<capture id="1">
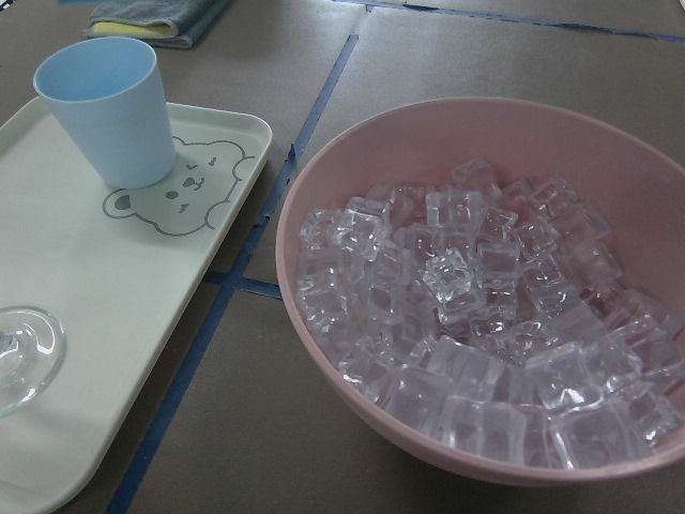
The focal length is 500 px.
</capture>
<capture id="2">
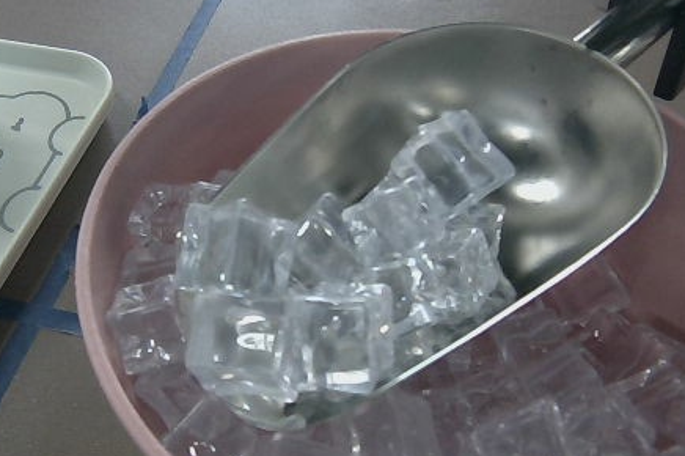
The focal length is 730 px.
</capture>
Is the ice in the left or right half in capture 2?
left
